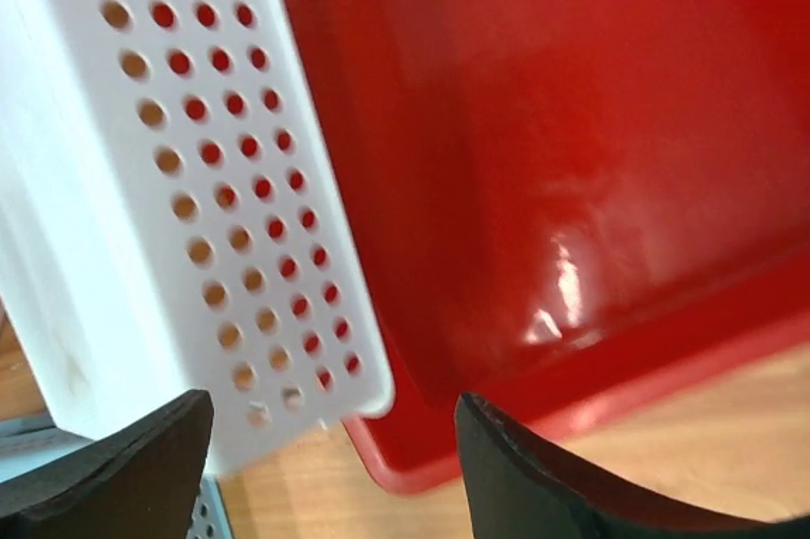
- side-to-side offset of the red tray at pixel (574, 179) from fingertips
Use a full sentence.
- The off-center distance of the red tray at pixel (574, 179) from the gripper centerline is 4.8 in to the right.
- How far to go forward till I'm level with the red tray at pixel (574, 179)? Use a full sentence.
- The axial distance from the jaws to the red tray at pixel (574, 179) is 6.6 in.
